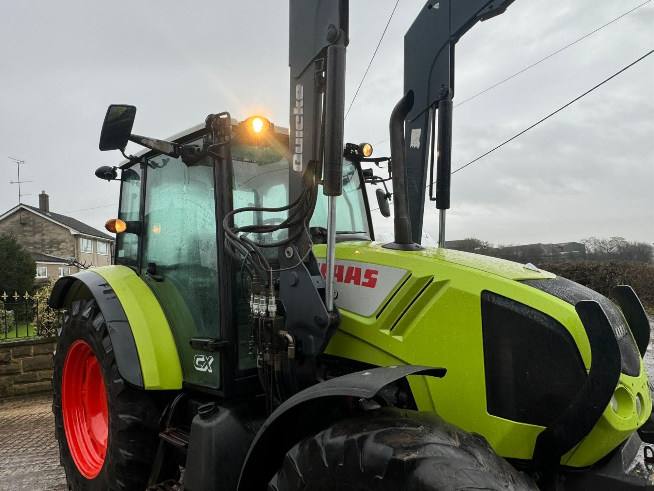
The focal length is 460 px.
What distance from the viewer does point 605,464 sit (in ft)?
5.81

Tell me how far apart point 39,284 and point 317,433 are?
2048 centimetres

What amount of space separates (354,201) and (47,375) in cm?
553

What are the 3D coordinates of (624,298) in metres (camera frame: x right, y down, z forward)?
(1.50, 0.27, 2.32)

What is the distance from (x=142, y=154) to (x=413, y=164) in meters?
1.89

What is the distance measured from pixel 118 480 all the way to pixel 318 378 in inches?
54.5

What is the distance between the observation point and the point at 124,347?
2.67 metres

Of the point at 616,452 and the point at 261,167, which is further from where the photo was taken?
the point at 261,167

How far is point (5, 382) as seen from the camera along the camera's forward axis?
20.1 feet

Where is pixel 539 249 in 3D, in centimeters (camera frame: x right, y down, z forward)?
(396, 7, 855)

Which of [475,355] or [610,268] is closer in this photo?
[475,355]

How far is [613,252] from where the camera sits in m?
11.2

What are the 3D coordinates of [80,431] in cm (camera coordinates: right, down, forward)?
(-185, 140, 346)

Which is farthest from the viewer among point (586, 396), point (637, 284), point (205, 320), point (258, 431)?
point (637, 284)

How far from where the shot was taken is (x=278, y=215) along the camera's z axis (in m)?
2.53

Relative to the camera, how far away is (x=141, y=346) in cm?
268

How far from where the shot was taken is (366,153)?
3.15 metres

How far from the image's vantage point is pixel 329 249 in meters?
1.96

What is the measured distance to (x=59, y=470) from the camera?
12.7 feet

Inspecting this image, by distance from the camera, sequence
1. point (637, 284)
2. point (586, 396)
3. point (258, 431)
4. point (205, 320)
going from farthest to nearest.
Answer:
point (637, 284), point (205, 320), point (258, 431), point (586, 396)

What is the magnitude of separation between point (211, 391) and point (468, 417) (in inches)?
53.6

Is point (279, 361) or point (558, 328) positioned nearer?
point (558, 328)

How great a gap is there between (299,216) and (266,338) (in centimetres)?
59
